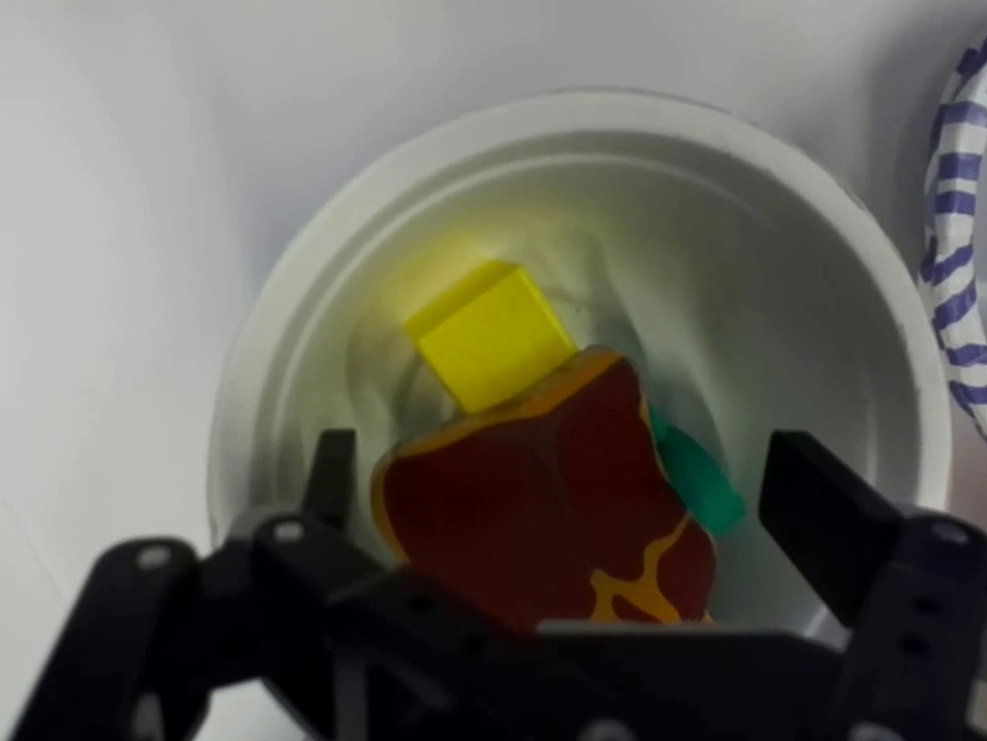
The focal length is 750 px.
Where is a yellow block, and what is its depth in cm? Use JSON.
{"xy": [491, 334], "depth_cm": 18.3}
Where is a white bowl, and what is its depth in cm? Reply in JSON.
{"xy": [586, 112], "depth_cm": 13.8}
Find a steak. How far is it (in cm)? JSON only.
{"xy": [544, 505], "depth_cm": 16.9}
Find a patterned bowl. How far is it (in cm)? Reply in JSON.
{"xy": [957, 225], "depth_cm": 18.0}
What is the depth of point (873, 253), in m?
0.157
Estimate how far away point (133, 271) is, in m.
0.200
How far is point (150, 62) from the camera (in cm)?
19.4
